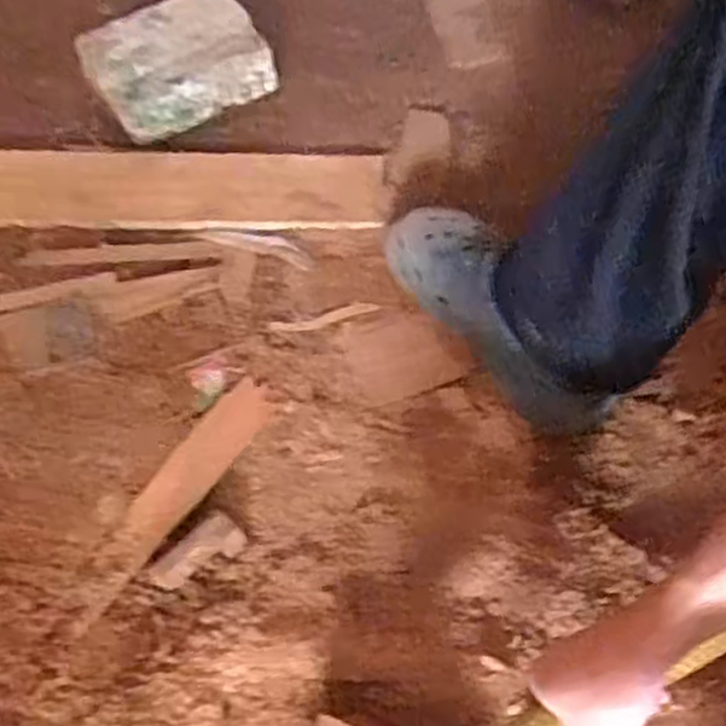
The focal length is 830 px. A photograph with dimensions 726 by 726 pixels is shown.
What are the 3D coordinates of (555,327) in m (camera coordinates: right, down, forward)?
(0.175, -0.032, 0.753)

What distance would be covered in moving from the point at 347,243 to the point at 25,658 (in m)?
0.455

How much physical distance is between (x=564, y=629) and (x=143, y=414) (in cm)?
39.6

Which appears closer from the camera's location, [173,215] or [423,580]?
[423,580]

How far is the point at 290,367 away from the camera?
75.2cm

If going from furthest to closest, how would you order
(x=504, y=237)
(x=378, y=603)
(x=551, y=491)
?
(x=504, y=237) → (x=551, y=491) → (x=378, y=603)

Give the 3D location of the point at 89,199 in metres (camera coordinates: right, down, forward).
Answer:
(-0.267, -0.159, 0.866)

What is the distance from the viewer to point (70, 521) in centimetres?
68.0

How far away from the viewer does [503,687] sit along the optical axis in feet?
1.839

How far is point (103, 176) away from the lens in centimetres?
88.7

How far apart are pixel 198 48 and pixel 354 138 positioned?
189 millimetres

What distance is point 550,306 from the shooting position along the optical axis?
29.55 inches

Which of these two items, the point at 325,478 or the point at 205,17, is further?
the point at 205,17

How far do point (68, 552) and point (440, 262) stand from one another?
388 mm

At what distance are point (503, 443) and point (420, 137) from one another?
0.380 m

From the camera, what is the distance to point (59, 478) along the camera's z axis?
70.8 cm

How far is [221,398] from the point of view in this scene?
733 millimetres

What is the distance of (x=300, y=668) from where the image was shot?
590 mm

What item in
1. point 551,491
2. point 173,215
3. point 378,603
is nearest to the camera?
point 378,603

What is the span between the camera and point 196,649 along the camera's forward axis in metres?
0.593

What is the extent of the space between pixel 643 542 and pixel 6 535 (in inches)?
19.91

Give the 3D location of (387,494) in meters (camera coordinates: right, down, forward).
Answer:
(0.020, 0.108, 0.679)
